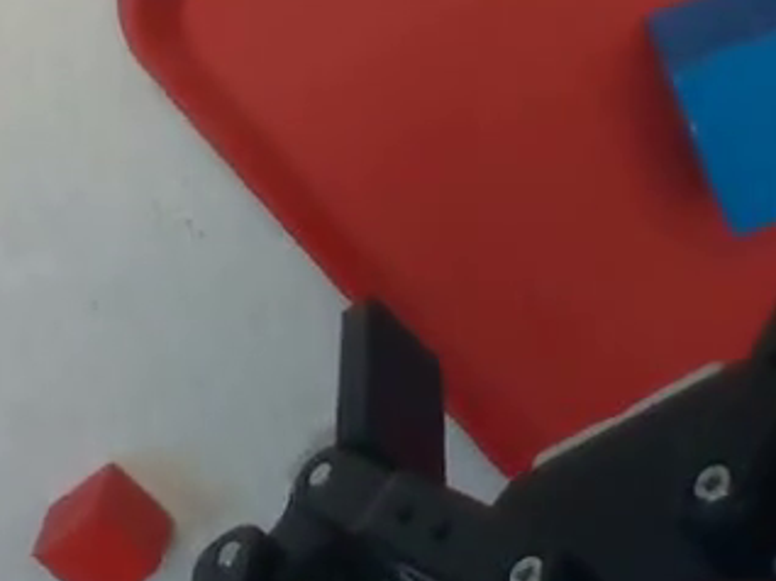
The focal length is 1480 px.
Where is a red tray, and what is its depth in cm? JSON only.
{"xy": [425, 93], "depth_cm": 42.1}
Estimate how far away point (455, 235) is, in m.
0.443
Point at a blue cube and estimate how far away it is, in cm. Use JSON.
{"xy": [772, 89], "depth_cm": 37.0}
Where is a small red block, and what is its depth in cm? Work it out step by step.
Pixel: (103, 533)
Endpoints: (61, 580), (147, 494)
Size in the image = √((147 - 61)² + (580 - 494)²) = 122 px
Real size ≈ 3.9 cm
Distance from the camera = focal length · real size / size in the image = 1480 · 3.9 / 122 = 47.3 cm
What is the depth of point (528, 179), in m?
0.434
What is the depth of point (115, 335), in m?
0.462
